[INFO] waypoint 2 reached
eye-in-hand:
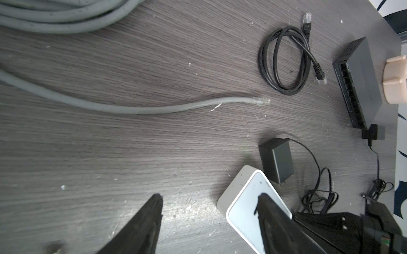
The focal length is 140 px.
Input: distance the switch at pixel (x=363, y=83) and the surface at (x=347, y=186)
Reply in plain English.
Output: Going straight from the switch at pixel (x=363, y=83) to the surface at (x=347, y=186) covers 0.22 m.
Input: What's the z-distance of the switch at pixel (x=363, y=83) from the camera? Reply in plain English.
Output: The switch at pixel (x=363, y=83) lies at roughly 0.30 m from the camera.
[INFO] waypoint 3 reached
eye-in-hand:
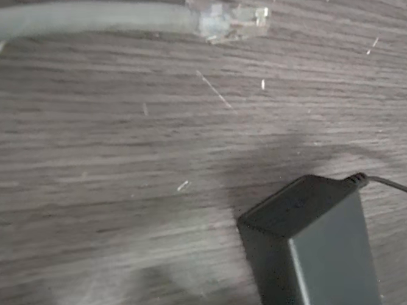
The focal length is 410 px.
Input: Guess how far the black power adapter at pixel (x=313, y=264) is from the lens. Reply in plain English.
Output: The black power adapter at pixel (x=313, y=264) appears at a camera distance of 0.12 m.
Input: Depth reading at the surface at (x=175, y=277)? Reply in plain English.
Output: Seen from the camera, the surface at (x=175, y=277) lies at a depth of 0.13 m.
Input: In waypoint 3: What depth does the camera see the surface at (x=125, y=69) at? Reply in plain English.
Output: The distance between the lens and the surface at (x=125, y=69) is 0.11 m.
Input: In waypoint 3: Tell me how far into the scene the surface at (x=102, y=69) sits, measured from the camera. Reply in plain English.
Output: Seen from the camera, the surface at (x=102, y=69) lies at a depth of 0.11 m.
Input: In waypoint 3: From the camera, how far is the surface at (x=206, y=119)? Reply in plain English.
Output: Relative to the camera, the surface at (x=206, y=119) sits at a depth of 0.13 m.
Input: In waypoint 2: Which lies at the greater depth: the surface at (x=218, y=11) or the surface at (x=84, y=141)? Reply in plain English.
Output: Comparing the surface at (x=218, y=11) with the surface at (x=84, y=141), the object at greater depth is the surface at (x=218, y=11).
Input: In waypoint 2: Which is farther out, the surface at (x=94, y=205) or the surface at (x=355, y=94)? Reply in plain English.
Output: Given the surface at (x=94, y=205) and the surface at (x=355, y=94), the farther one from the lens is the surface at (x=355, y=94).
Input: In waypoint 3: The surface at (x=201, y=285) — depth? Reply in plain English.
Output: The camera sees the surface at (x=201, y=285) at a depth of 0.13 m.
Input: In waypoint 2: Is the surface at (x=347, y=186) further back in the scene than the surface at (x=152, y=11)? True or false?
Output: True.
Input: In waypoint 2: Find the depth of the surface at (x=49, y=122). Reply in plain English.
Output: The camera sees the surface at (x=49, y=122) at a depth of 0.11 m.
